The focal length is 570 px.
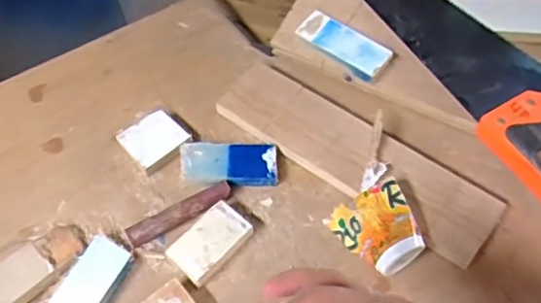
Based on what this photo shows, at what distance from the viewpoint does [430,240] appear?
0.490 meters

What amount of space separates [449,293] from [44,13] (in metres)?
0.771

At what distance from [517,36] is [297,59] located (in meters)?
0.248

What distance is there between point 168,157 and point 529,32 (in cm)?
41.3

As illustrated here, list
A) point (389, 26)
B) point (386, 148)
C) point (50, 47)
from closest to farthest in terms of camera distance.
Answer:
point (386, 148) < point (389, 26) < point (50, 47)

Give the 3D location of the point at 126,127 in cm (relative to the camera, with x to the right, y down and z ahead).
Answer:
(-14.0, -2.3, 56.1)

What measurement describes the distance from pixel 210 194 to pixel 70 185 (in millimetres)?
137

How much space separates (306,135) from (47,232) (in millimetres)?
251

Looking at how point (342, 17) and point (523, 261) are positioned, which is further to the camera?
point (342, 17)

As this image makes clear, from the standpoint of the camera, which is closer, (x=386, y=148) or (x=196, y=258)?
(x=196, y=258)

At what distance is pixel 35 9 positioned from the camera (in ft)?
3.037

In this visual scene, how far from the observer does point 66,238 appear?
1.638ft

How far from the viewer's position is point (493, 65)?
22.03 inches

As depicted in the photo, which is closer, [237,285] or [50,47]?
[237,285]

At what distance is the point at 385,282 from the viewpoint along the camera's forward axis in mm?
478

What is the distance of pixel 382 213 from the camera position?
0.479m

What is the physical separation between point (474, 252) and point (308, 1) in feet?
1.008

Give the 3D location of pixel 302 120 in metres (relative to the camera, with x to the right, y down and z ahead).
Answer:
(0.031, -0.030, 0.555)

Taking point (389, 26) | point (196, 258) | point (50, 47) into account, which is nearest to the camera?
point (196, 258)

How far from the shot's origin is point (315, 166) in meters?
0.532

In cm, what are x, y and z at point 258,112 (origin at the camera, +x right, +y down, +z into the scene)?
(-1.2, -3.8, 55.6)

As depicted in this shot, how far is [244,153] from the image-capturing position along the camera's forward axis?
0.537 meters

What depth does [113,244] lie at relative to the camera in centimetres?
49.1
